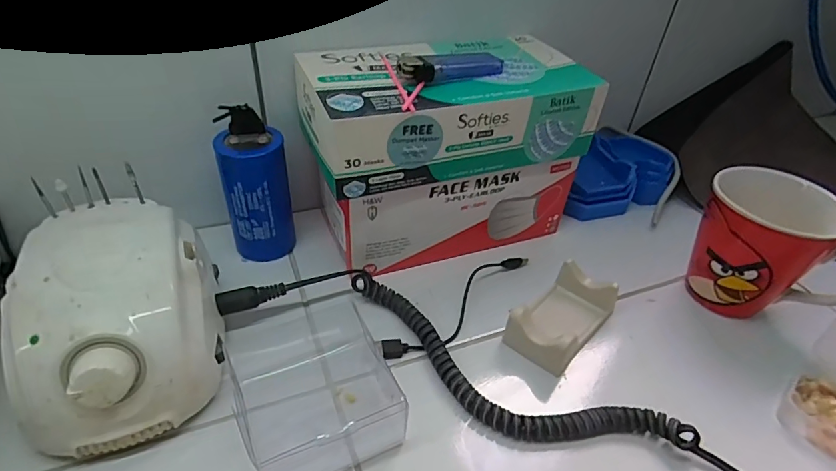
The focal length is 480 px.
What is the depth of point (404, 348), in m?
0.361
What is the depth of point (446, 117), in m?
0.336
